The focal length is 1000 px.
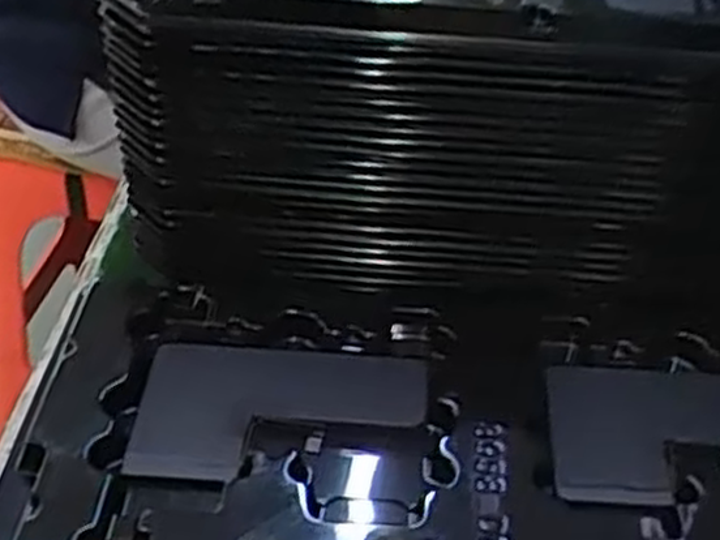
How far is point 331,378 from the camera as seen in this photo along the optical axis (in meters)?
0.349

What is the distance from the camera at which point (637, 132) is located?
0.351 meters

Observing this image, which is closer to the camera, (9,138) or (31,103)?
(31,103)

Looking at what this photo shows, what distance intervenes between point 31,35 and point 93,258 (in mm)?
480

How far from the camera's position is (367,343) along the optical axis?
359mm

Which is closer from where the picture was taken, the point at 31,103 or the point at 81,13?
the point at 81,13

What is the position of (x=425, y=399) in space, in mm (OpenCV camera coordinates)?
(22, 44, 338)

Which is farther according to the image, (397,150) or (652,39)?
(397,150)

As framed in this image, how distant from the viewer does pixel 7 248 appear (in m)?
1.121

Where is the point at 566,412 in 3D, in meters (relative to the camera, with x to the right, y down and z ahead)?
(0.071, 0.049, 0.339)

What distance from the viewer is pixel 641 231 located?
1.228 ft

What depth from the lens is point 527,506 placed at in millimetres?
302

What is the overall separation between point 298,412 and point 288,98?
0.110m

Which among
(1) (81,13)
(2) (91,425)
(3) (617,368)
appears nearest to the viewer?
(2) (91,425)

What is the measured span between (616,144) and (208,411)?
0.171 m

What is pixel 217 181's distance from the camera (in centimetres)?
37.6

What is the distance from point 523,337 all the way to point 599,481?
6.9 cm

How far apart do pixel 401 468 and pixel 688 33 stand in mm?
168

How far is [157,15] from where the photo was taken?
0.336m

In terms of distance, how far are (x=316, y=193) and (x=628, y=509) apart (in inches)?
6.29

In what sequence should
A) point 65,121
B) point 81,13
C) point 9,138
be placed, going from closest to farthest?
point 81,13, point 65,121, point 9,138

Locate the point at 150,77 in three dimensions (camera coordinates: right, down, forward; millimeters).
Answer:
(-71, -66, 345)

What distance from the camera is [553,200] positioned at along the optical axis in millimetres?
372
